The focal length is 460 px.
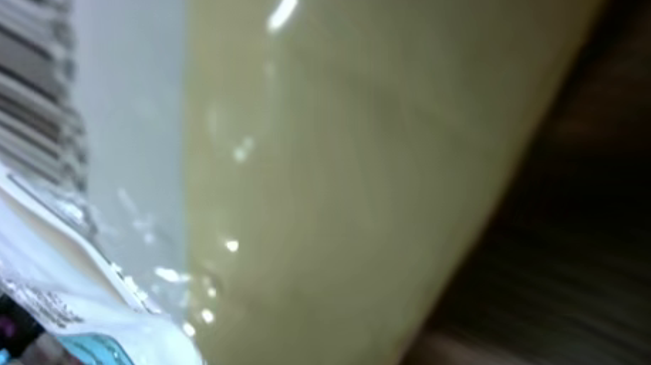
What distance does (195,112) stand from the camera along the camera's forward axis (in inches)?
3.41

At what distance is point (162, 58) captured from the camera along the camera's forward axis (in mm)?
85

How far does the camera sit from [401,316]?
8.9 centimetres

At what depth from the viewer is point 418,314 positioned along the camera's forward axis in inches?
3.45

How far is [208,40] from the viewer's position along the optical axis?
76mm

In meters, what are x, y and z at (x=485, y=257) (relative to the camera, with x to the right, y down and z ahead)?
(0.024, 0.012, 0.071)

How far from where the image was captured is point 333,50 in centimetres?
6.3

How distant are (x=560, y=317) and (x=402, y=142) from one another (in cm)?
3.4

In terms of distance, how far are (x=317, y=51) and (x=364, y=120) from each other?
11 mm

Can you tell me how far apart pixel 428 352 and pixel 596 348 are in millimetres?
35

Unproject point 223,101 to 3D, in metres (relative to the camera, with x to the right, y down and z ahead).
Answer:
(-0.018, -0.014, 0.080)

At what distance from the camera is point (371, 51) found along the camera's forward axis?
6.0cm

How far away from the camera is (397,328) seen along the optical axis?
0.303 ft

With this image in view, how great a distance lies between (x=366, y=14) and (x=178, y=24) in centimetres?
3.7

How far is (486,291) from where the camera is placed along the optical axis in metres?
0.074

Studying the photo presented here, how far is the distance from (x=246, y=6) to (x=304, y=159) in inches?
0.98

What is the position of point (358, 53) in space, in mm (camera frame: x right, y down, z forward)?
(4, -17, 61)
